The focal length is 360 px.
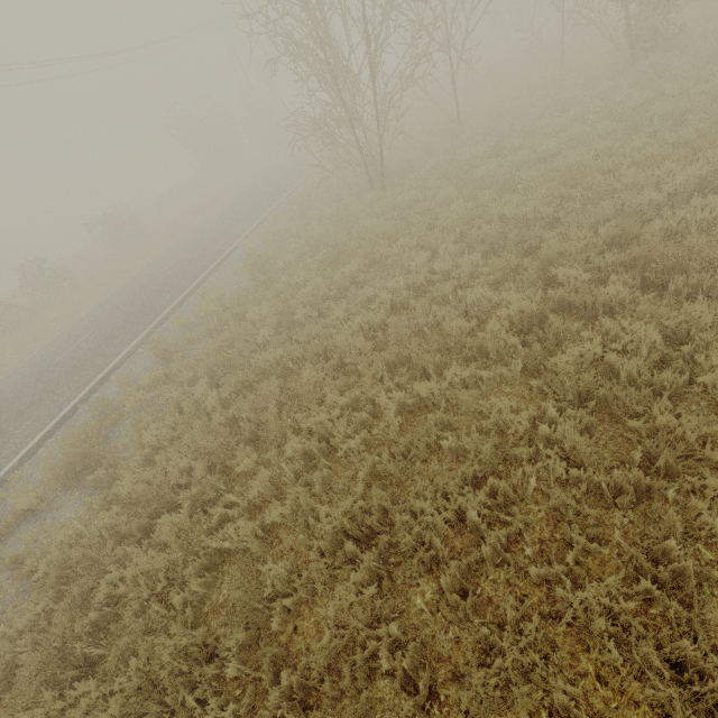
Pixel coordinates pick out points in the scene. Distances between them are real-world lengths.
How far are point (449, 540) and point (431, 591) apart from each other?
1.71 ft

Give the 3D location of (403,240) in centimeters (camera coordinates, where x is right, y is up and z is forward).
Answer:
(104, 278, 843)

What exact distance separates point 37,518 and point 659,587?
29.8ft

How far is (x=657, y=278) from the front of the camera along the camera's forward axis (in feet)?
16.8

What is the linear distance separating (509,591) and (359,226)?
8747 millimetres

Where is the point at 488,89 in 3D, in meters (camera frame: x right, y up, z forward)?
(7.07, 14.71, 19.58)

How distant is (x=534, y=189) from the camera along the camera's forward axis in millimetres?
8648

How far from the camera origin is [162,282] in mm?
14789

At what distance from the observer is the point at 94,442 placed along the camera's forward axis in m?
7.20

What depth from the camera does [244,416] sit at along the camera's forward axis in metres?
5.97

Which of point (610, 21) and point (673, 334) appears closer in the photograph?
point (673, 334)

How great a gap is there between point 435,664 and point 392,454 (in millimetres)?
2223

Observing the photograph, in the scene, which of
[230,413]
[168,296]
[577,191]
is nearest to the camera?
[230,413]

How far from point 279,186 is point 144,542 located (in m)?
20.7

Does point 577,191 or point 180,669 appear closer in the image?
point 180,669

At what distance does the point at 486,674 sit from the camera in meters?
2.48

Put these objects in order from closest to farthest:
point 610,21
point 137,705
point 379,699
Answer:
point 379,699
point 137,705
point 610,21

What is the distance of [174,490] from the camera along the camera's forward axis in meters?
5.58

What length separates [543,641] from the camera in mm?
2955

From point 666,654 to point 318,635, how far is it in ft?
9.19

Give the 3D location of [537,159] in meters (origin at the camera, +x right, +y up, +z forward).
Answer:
(4.92, 5.47, 9.87)

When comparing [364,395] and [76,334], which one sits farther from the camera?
[76,334]
